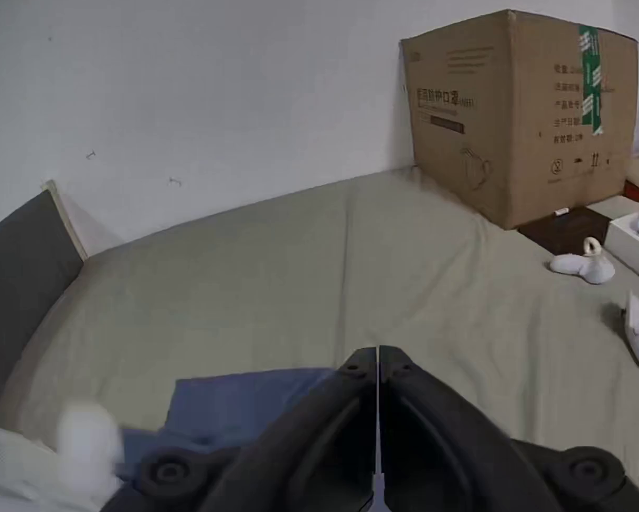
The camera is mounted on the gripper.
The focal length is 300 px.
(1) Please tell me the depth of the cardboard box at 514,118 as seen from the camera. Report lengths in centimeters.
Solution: 45.9
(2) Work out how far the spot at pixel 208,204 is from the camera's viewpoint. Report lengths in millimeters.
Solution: 1099
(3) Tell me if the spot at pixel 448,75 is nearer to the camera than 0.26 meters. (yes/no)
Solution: no
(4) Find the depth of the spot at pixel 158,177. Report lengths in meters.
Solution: 1.021
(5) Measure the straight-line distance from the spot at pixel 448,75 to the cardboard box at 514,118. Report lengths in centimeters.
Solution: 28.2
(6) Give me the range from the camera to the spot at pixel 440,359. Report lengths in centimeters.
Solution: 38.2
